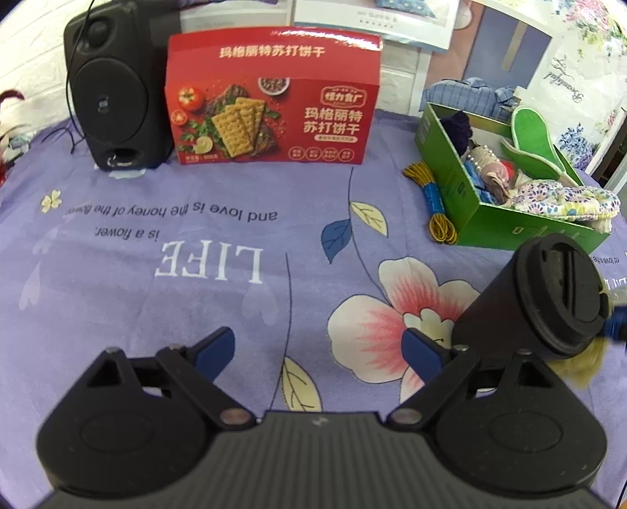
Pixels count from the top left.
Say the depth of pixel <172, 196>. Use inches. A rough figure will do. The depth is 11in.
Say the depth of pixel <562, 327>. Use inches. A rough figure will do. The depth is 5in.
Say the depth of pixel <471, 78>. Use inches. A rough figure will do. The depth is 14in.
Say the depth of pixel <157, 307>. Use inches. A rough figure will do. The depth is 8in.
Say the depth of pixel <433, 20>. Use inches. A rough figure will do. The depth is 11in.
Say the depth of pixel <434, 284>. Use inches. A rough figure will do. The depth is 10in.
